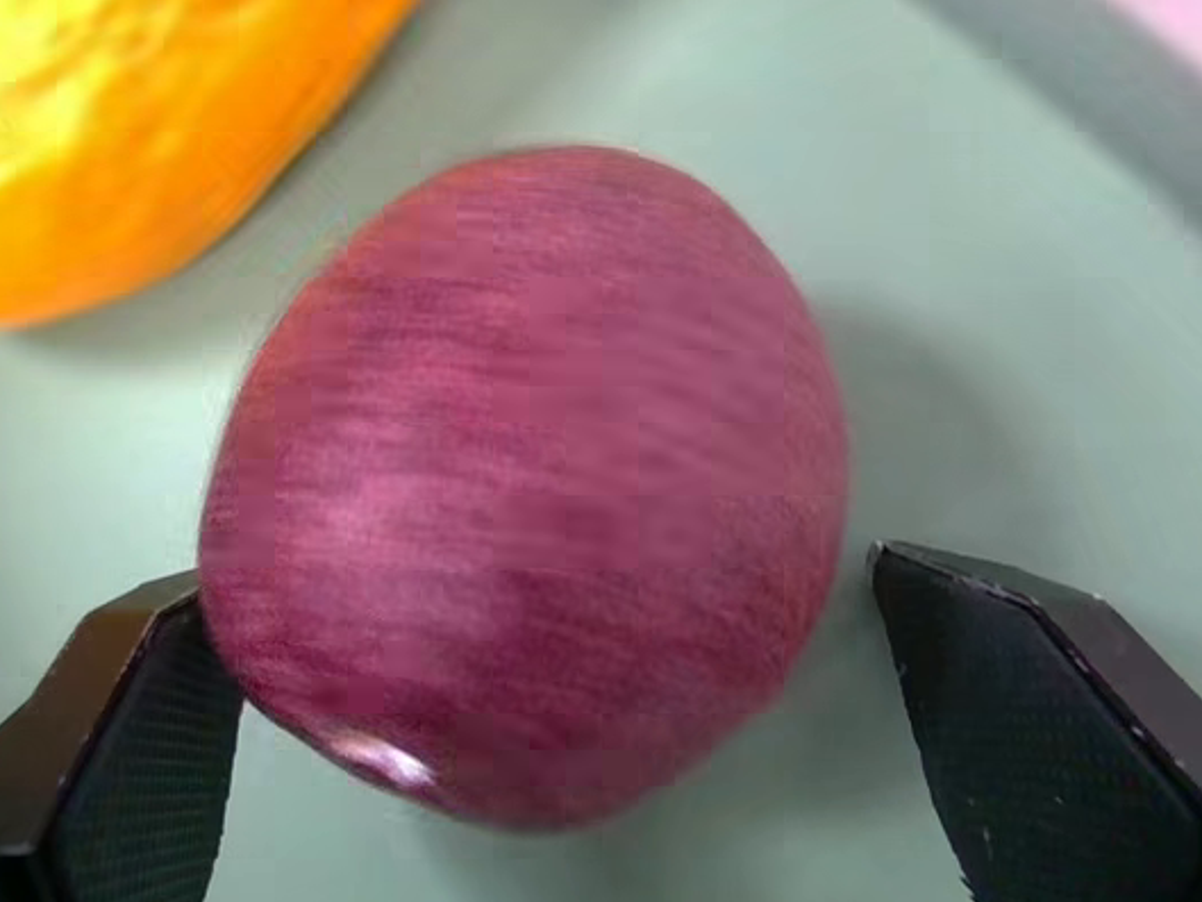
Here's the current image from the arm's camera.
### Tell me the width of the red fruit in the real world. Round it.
5 centimetres

